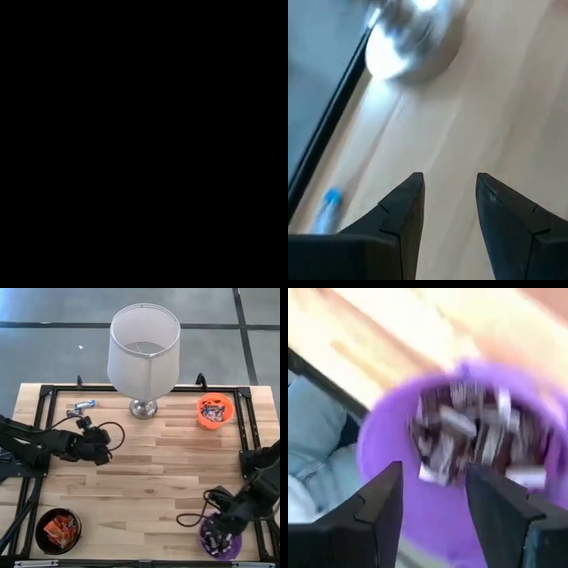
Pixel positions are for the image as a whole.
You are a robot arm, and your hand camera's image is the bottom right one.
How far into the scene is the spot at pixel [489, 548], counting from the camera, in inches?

I'd say 3in.

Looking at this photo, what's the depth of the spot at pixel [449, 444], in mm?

The depth is 212mm.

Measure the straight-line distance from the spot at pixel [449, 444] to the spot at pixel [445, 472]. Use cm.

3cm or so.

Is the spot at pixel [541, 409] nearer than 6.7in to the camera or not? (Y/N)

Y.

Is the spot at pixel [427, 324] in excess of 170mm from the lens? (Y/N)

Y.

